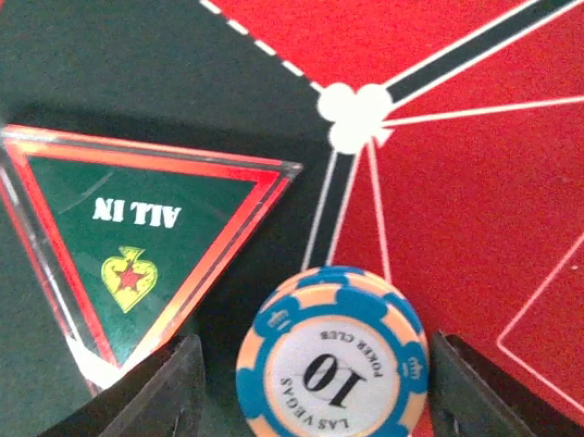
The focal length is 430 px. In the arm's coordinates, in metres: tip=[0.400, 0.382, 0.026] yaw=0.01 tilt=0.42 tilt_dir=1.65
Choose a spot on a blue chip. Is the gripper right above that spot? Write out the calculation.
Blue chip: pixel (334, 372)
Going straight down, the gripper lands at: (314, 359)
Offset right in the image ~ 0.005 m
Offset up in the image ~ 0.000 m
Image right, in the arm's axes = (cos(yaw), sin(yaw)) = (cos(0.01), sin(0.01)) = (1.000, 0.010)
Image up, in the arm's axes = (-sin(yaw), cos(yaw)) = (-0.010, 1.000)
Move = offset right * image right + offset up * image up = 0.005 * (1.000, 0.010) + 0.000 * (-0.010, 1.000) = (0.005, 0.000) m
Target = tip + move = (0.400, 0.382) + (0.005, 0.000) = (0.405, 0.382) m
Distance to move = sqrt(0.005**2 + 0.000**2) = 0.005 m
Lined up (within 0.02 m)? 0.005 < 0.02, so yes
